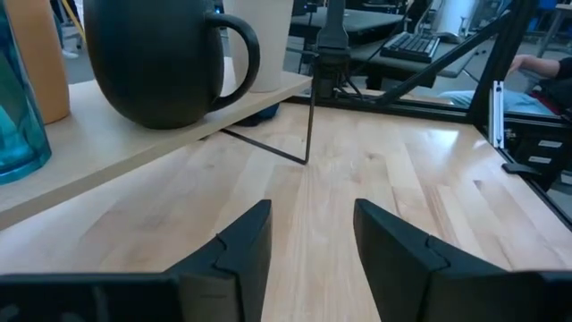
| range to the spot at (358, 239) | 100 mm. |
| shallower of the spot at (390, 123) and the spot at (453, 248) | The spot at (453, 248). |
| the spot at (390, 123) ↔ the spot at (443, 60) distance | 188 mm. |
